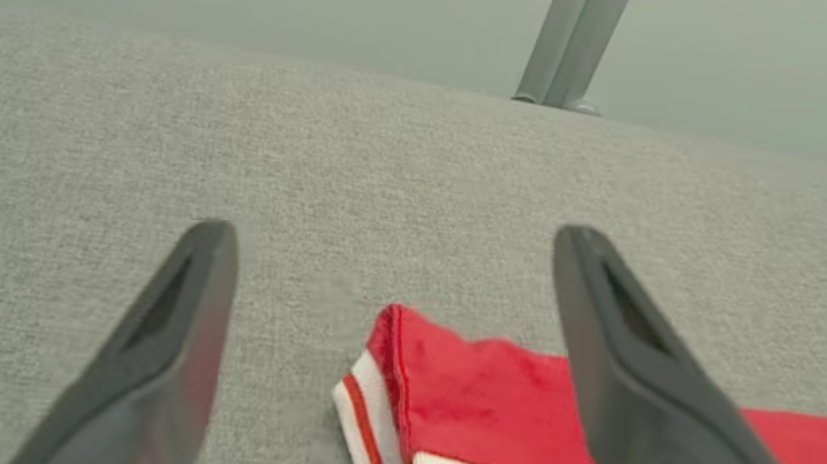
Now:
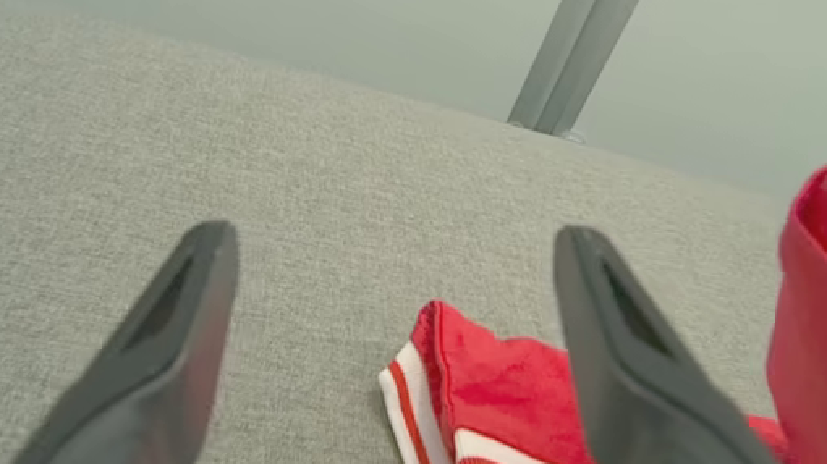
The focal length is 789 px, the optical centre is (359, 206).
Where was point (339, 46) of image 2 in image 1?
[338, 26]
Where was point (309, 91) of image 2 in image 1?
[309, 82]
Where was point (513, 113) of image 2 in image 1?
[523, 84]
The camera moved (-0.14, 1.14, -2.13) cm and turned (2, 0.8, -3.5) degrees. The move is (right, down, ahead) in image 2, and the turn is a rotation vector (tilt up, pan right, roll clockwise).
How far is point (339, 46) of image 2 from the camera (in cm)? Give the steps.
Same point in image 1: (338, 26)
Lens distortion: small
Without the rotation = (338, 26) rotated by (-2, -0.8, 3.5) degrees = (337, 53)
Shift in y = 53 - 46 = 7 px, too small to triangulate
Estimated depth ≈ 74.8 cm
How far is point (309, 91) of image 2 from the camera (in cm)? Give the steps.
Same point in image 1: (309, 82)
Lens distortion: small
Without the rotation = (309, 82) rotated by (-2, -0.8, 3.5) degrees = (305, 107)
Shift in y = 107 - 91 = 16 px
Pixels from centre = 107 - 206 = -99 px
Depth = (focal length × move down - pixels from centre × move ahead) / shift = (789 × 1.14 - (-99) × (-2.13)) / 16 = (899.46 - 210.87) / 16 = 688.59 / 16 = 43.0 cm
